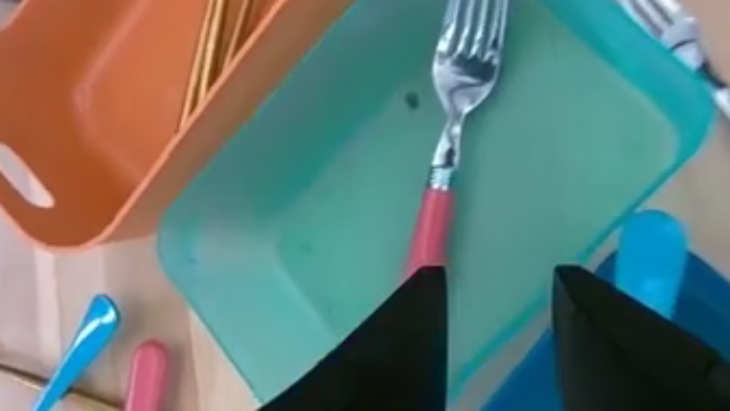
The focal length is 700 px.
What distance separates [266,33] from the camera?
0.258 meters

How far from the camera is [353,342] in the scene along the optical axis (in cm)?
7.8

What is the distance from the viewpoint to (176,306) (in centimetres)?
35.5

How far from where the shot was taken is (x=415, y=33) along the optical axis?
0.297 meters

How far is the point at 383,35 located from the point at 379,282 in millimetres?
107

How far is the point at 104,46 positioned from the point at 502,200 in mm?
230

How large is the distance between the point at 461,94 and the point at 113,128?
0.191m

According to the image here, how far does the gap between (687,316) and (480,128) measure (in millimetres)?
112

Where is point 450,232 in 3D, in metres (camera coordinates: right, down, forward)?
(0.037, 0.011, 0.299)

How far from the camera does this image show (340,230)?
32.1 cm

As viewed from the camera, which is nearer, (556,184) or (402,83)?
(556,184)

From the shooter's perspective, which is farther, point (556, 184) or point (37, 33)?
point (37, 33)

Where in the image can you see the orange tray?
[57,100]

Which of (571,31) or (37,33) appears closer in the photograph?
(571,31)

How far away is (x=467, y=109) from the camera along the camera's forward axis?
0.290m

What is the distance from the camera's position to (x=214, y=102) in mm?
264

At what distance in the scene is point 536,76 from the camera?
0.290 m

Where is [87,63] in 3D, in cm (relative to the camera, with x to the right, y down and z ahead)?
(-14.6, -7.5, 38.1)
